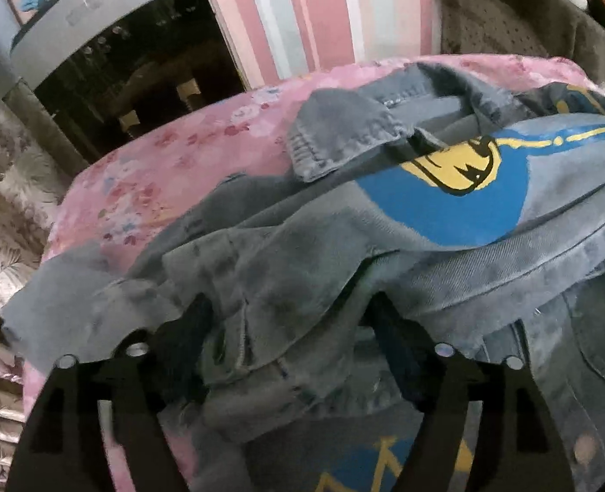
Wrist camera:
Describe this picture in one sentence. A robot gripper with two black fingers is at a crumpled grey denim garment with blue and yellow painted designs, lying on a pink floral cloth.
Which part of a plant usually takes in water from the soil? The roots
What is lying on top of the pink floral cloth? A grey denim garment
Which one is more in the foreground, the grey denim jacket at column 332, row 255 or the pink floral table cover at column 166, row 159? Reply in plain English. The grey denim jacket sits closer.
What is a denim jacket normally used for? Wearing over the upper body
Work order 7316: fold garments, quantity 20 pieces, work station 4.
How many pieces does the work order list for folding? The work order lists 20 pieces.
